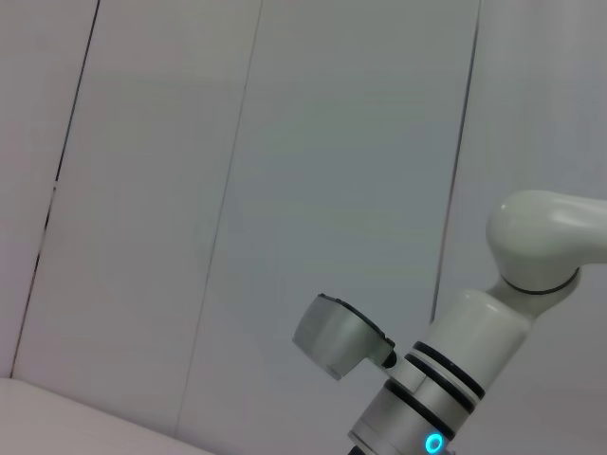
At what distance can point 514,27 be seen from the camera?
844 millimetres

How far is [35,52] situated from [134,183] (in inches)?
12.15

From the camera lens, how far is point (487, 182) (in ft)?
2.670

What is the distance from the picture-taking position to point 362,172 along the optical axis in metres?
0.898

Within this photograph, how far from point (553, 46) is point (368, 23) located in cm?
28.7

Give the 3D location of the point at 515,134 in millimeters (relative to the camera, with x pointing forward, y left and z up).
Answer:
(812, -304, 136)

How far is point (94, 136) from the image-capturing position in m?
1.151

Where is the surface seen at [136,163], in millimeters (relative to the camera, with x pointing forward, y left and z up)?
(1098, 305, 129)

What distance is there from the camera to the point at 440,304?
2.648ft

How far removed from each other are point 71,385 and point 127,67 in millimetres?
615

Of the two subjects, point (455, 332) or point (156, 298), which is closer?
point (455, 332)

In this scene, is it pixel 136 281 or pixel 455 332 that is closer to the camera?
pixel 455 332

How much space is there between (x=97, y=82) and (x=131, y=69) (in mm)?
84

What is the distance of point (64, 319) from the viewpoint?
1093mm

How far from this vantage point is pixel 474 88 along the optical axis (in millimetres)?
850

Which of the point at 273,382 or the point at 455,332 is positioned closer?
the point at 455,332

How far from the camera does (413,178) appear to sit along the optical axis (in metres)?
0.861

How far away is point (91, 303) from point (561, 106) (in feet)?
2.783

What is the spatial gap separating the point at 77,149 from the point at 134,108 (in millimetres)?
149

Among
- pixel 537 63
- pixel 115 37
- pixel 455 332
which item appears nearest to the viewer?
pixel 455 332

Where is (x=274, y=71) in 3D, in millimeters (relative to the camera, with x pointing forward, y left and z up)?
(1006, 40, 279)

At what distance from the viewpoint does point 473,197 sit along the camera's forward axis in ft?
2.684

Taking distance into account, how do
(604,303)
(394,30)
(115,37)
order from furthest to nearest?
(115,37) > (394,30) > (604,303)
